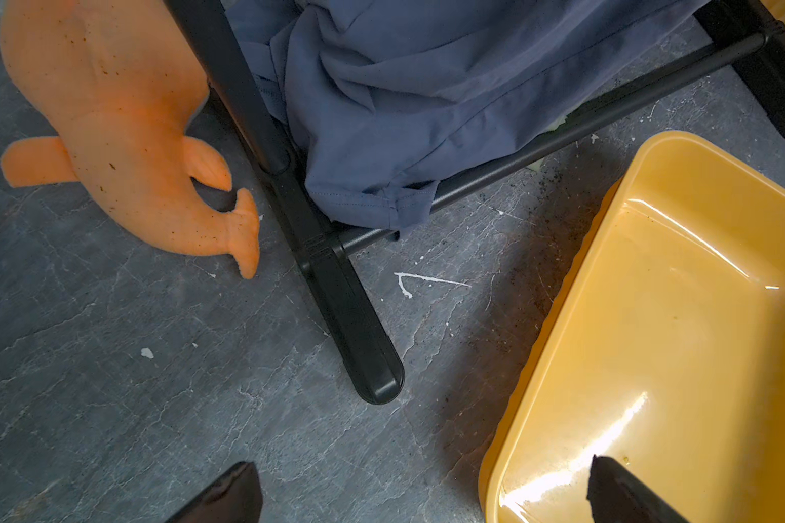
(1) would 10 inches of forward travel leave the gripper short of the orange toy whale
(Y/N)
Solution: N.
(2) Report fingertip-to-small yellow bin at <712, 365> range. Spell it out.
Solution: Fourteen inches.
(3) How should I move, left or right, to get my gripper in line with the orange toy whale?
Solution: Left.
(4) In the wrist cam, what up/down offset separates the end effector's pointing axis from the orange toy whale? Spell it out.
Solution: Up by four inches.
